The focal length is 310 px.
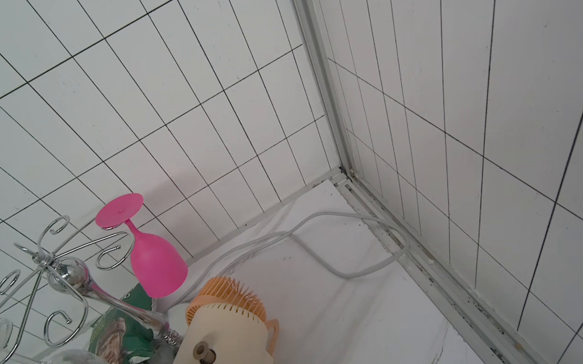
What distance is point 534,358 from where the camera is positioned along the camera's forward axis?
42.5 centimetres

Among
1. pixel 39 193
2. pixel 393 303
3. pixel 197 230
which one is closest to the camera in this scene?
pixel 393 303

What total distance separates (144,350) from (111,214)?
0.239 meters

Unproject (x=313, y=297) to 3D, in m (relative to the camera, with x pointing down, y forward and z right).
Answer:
(0.209, 0.588, 0.043)

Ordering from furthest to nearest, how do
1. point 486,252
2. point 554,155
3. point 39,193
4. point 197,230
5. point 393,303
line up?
1. point 197,230
2. point 39,193
3. point 393,303
4. point 486,252
5. point 554,155

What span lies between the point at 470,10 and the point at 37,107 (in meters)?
0.622

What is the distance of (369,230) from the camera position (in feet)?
2.126

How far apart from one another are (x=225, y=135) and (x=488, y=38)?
0.501 meters

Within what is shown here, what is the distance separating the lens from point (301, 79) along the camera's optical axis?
665 mm

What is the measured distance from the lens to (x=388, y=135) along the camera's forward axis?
53.1 centimetres

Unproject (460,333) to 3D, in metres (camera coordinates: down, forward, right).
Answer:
(0.221, 0.465, 0.264)

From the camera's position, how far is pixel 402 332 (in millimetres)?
489

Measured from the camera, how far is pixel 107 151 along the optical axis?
0.600 metres

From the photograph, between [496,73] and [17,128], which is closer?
[496,73]

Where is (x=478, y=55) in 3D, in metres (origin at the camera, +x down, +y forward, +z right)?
(-0.104, 0.283, 0.167)

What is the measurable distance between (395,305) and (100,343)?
540 mm

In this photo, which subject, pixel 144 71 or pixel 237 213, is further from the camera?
pixel 237 213

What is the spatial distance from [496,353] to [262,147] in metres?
0.550

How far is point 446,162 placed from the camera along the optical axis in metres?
0.412

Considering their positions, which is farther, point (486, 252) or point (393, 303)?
point (393, 303)

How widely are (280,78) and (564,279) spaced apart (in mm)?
539

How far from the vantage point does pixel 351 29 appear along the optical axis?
0.476m

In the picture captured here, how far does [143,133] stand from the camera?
60.8 cm
